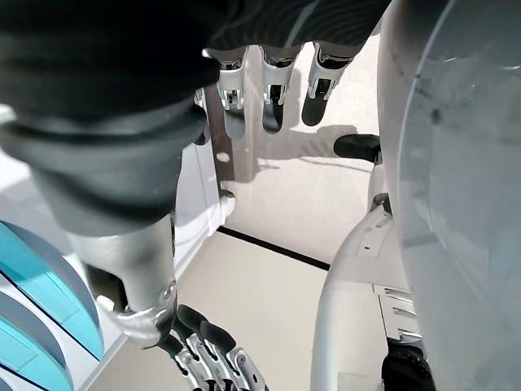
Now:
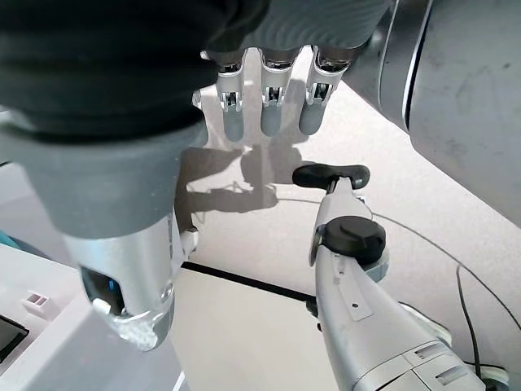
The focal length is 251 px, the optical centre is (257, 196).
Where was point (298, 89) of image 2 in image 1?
hidden
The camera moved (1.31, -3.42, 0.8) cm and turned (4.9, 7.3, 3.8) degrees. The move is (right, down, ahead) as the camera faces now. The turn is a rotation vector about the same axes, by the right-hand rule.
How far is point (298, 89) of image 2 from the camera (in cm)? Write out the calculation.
Match in image 1: hidden, so can't triangulate
Depth by eye: about 60.4 cm
